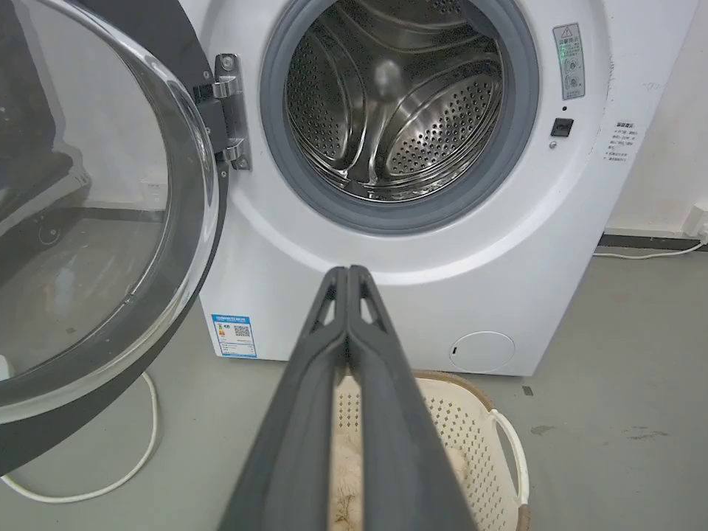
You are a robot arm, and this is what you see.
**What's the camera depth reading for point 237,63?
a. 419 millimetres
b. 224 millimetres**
a

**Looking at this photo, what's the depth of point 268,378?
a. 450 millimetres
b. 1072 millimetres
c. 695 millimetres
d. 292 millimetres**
c

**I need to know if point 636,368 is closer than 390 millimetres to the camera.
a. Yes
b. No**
b

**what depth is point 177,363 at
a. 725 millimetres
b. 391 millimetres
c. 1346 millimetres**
a

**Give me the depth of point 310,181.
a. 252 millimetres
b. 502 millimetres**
b

